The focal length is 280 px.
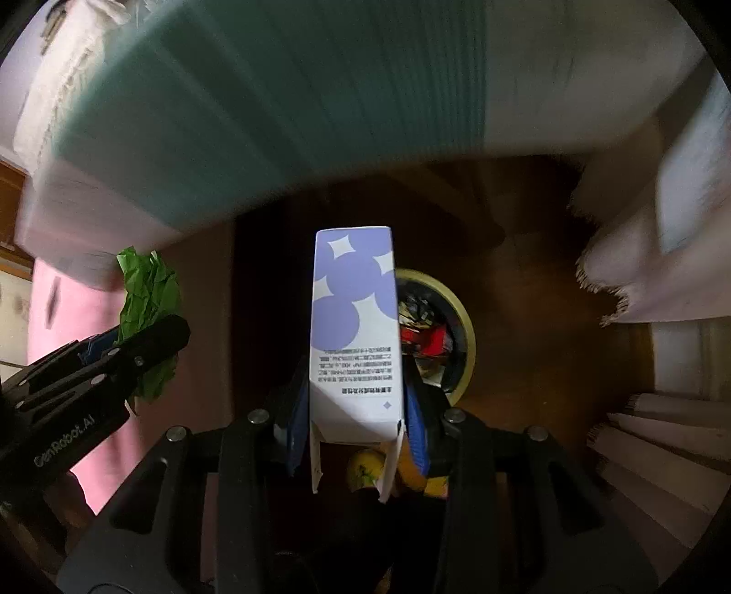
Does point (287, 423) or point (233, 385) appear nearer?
point (287, 423)

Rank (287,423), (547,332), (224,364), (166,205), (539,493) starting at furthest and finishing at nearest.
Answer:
(547,332) → (224,364) → (166,205) → (287,423) → (539,493)

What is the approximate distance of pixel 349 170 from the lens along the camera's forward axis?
0.12 m

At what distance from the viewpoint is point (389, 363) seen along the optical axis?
94 mm

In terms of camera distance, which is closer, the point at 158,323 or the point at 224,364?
the point at 158,323

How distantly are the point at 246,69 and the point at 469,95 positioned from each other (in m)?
0.08

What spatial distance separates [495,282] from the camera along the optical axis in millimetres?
577

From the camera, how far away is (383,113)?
0.285 feet

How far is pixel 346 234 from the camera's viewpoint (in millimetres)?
112

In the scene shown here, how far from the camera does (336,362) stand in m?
0.09

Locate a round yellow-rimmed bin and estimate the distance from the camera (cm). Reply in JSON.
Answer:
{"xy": [464, 315], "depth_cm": 37.4}

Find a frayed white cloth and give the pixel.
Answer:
(640, 256)

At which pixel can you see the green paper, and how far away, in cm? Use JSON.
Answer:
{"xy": [151, 293], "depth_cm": 11.5}

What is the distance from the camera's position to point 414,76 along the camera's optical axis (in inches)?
2.78

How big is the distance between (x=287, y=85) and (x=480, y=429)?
0.12 metres

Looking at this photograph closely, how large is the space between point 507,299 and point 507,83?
0.57 m

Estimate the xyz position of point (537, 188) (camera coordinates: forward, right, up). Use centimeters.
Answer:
(57.8, 45.5, 25.3)

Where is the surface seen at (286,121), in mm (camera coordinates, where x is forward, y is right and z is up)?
(87, -26, 60)

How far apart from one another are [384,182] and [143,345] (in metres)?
0.70

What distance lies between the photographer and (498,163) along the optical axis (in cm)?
62.3
